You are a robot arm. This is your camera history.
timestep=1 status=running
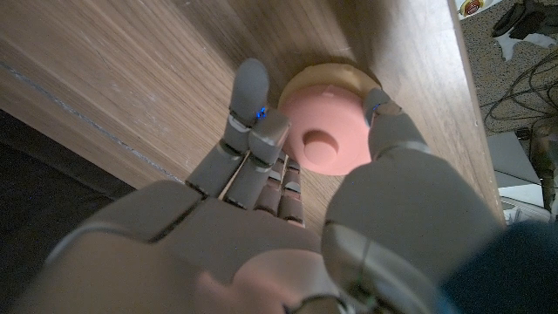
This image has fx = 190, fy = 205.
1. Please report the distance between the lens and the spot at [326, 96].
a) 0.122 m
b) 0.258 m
a)
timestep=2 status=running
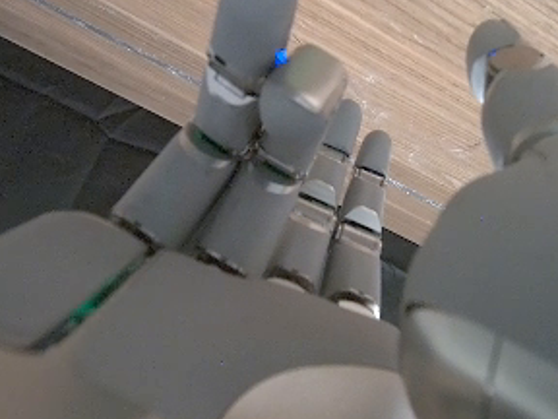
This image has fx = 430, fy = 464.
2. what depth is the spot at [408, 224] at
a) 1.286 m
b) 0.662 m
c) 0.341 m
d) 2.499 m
b)
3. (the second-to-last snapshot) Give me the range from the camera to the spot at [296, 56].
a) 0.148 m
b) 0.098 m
a)
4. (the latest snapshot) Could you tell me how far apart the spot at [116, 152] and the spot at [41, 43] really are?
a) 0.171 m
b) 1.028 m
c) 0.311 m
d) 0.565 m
a)
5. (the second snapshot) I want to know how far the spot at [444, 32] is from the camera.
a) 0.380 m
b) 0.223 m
b)
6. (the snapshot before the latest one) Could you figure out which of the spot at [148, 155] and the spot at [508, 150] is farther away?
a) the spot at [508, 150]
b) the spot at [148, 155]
a)
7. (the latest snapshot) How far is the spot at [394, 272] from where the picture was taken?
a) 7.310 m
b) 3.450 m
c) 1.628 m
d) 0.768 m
d)
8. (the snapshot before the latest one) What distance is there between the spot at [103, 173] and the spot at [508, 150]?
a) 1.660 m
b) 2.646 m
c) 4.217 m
a)
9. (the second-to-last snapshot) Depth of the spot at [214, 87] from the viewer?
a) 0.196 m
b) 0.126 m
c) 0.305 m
a)
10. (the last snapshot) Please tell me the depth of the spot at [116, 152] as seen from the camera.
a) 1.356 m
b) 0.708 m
b)
